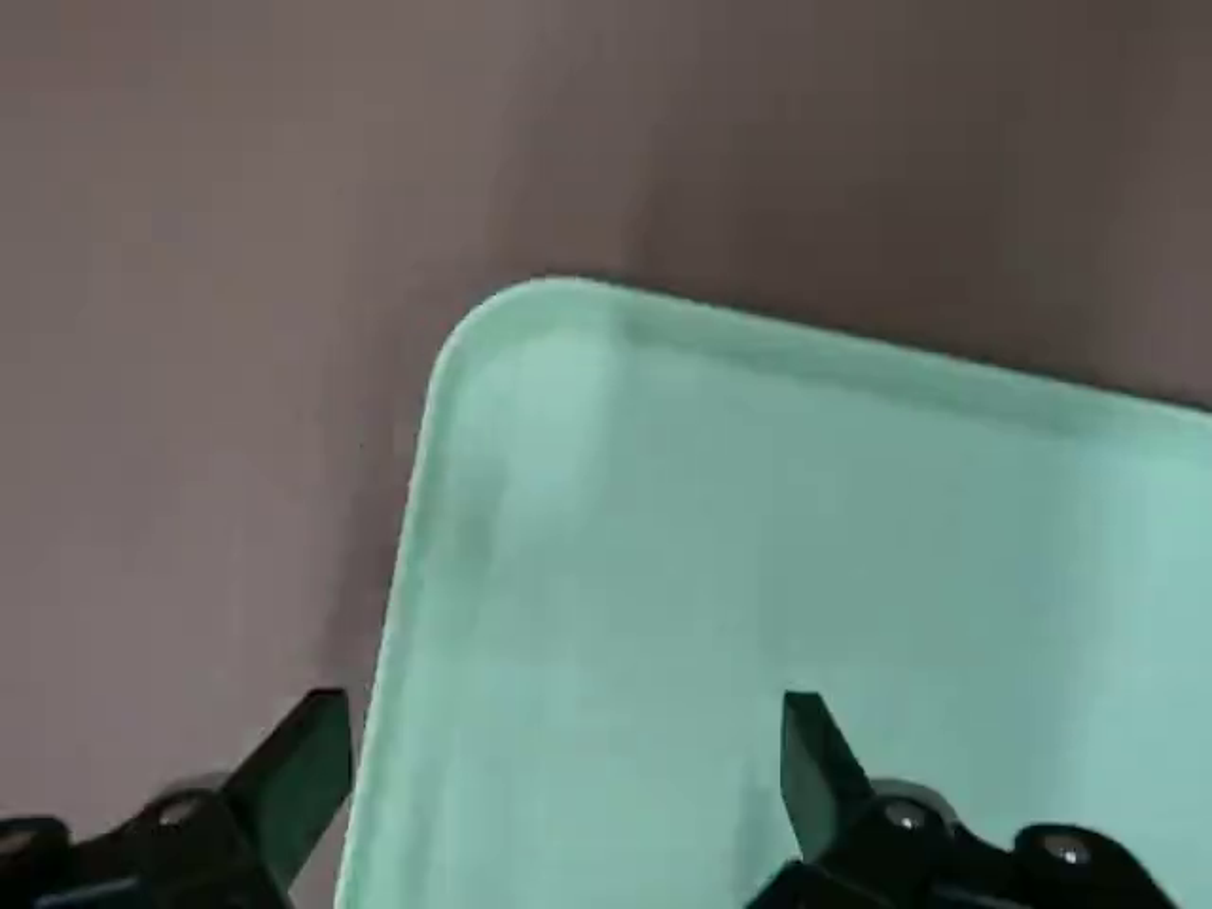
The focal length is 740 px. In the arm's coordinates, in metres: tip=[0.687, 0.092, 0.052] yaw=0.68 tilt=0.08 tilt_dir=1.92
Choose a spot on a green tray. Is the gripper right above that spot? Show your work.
Green tray: at (684, 510)
Going straight down, the gripper lands at: (577, 644)
Error right in the image: about 0.029 m
Error up in the image: about 0.037 m
Image right, in the arm's axes = (cos(yaw), sin(yaw)) = (cos(0.68), sin(0.68)) = (0.778, 0.629)
Image up, in the arm's axes = (-sin(yaw), cos(yaw)) = (-0.629, 0.778)
Move = error right * image right + error up * image up = 0.029 * (0.778, 0.629) + 0.037 * (-0.629, 0.778) = (-0.001, 0.047) m
Target = tip + move = (0.687, 0.092) + (-0.001, 0.047) = (0.686, 0.139) m
Distance to move = sqrt((-0.001)^2 + 0.047^2) = 0.047 m
Lined up (within 0.02 m)? 0.047 >= 0.02, so no
